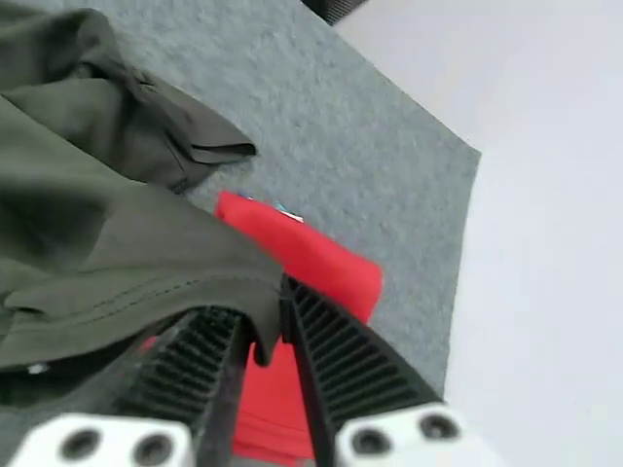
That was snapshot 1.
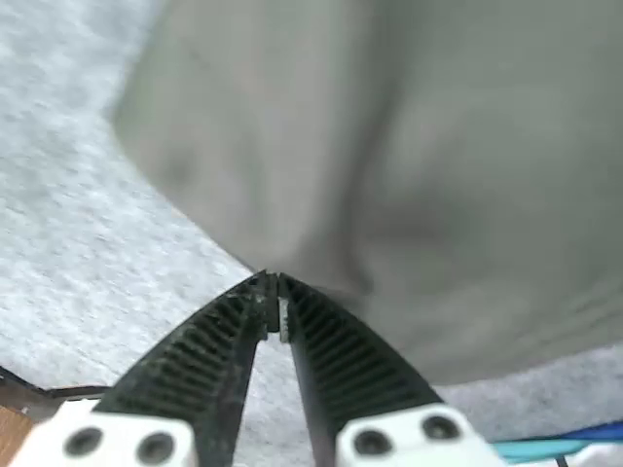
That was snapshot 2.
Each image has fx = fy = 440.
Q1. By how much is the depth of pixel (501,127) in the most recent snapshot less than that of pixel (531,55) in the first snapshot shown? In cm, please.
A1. 52

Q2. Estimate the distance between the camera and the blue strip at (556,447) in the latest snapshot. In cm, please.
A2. 23

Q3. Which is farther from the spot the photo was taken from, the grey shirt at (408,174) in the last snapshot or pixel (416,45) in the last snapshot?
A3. grey shirt at (408,174) in the last snapshot

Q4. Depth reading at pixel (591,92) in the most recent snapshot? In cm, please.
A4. 13

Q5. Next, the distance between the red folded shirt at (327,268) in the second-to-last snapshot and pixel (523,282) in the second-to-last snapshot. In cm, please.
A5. 31

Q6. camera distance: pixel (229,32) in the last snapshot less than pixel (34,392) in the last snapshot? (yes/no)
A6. yes

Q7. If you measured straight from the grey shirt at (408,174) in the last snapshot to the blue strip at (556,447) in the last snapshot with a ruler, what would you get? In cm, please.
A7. 18

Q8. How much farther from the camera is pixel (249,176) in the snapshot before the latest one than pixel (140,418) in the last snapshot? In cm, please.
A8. 34

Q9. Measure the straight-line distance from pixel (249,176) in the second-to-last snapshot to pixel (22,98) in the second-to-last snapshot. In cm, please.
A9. 19

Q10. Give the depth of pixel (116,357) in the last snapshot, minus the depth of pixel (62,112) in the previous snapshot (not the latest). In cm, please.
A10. -4

